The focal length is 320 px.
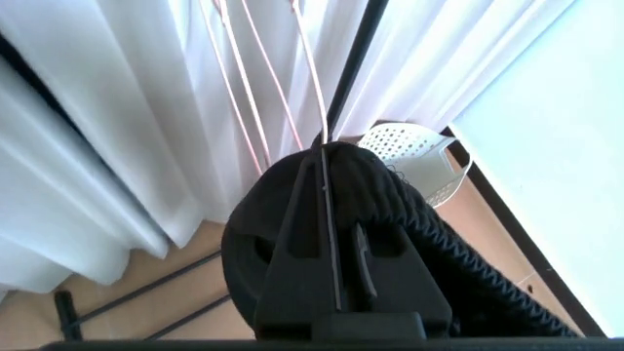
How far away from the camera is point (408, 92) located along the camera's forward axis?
1125 mm

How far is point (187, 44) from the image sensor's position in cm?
47.8

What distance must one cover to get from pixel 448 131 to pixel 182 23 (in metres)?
1.511

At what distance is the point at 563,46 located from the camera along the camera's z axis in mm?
1075

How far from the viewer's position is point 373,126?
1.279 metres

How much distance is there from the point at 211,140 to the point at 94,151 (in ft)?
0.748

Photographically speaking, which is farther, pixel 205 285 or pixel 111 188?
pixel 205 285

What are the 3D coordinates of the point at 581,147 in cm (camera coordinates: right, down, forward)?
(98.2, -9.7, 113.7)

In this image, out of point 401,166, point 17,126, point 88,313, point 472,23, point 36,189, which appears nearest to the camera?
point 17,126

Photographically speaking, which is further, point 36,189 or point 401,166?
point 401,166

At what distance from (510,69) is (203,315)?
1510 mm

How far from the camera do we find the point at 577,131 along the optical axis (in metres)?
1.128

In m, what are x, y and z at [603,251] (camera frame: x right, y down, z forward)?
(1.116, 0.290, 1.197)

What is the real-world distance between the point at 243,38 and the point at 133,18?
203mm

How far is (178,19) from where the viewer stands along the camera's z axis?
1.428ft

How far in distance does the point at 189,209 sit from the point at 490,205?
1.397 metres

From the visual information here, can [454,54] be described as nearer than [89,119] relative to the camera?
No

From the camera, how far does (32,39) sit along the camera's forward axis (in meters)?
0.362

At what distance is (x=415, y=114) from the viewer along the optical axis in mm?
1316

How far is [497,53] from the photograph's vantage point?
3.704ft

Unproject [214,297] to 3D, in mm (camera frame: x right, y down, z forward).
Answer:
(-353, 460, 1191)

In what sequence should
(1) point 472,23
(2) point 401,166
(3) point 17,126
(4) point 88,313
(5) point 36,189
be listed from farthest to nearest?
(2) point 401,166 > (4) point 88,313 > (1) point 472,23 > (5) point 36,189 > (3) point 17,126

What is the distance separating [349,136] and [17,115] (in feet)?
3.207
